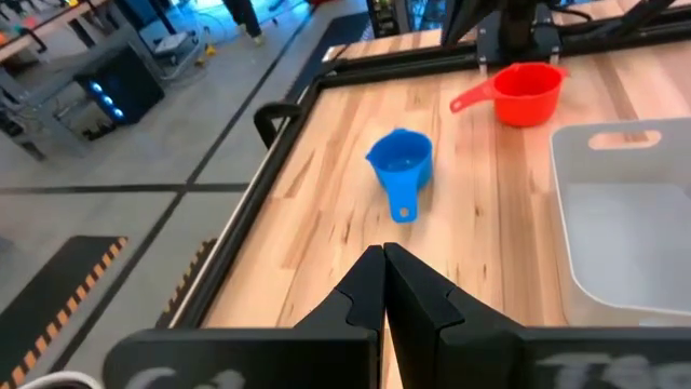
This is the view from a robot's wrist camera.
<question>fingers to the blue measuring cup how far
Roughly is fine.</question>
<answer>39 centimetres</answer>
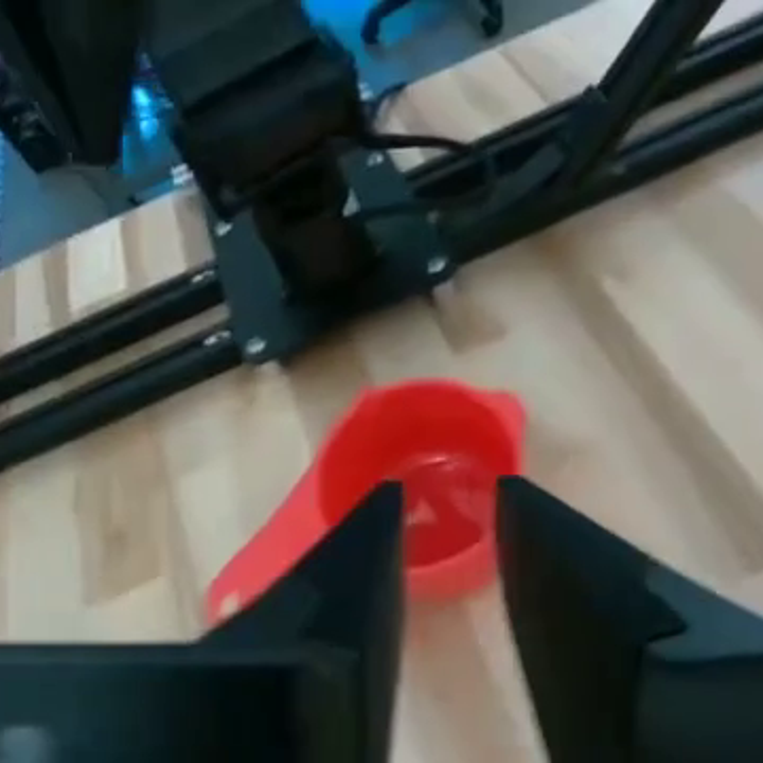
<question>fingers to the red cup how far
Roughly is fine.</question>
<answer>20 centimetres</answer>
